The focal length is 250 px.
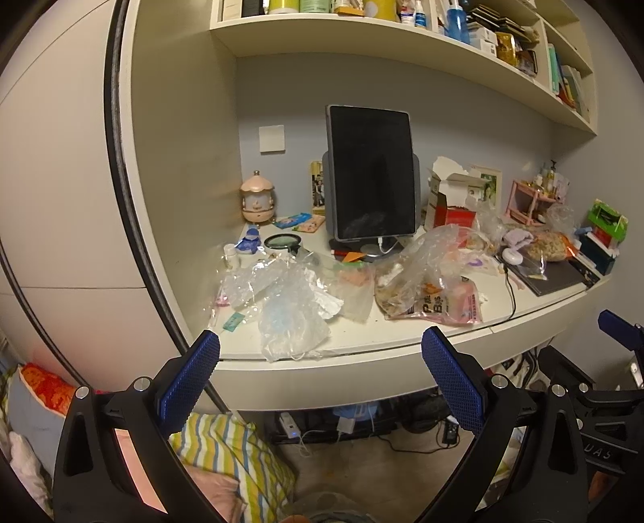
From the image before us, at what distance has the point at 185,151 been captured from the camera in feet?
1.122

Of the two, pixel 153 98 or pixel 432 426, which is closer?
pixel 153 98

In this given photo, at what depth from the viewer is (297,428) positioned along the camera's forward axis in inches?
29.92

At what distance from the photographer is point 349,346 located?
0.400 m

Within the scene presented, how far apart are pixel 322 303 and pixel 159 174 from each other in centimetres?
33.0

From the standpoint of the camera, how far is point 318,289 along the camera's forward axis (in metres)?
0.447

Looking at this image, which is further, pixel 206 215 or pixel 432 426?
pixel 432 426

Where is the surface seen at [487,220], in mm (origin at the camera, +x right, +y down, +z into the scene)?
(495, -119, 605)

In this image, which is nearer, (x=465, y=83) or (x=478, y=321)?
(x=478, y=321)

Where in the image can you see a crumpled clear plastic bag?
(290, 318)

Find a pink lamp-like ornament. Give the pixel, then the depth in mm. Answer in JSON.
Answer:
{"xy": [258, 197], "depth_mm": 755}

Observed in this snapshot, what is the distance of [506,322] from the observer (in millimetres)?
437

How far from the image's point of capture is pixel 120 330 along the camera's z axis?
0.392 m

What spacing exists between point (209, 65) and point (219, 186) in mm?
301

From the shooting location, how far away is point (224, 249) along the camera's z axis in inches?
22.15

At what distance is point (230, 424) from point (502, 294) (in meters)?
0.792

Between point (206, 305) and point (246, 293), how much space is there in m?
0.085

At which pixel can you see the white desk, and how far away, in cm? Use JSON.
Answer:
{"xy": [403, 334], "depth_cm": 41.7}

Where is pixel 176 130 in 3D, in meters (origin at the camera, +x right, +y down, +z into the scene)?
(-0.223, -0.203, 0.297)

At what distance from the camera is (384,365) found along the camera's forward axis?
1.329ft
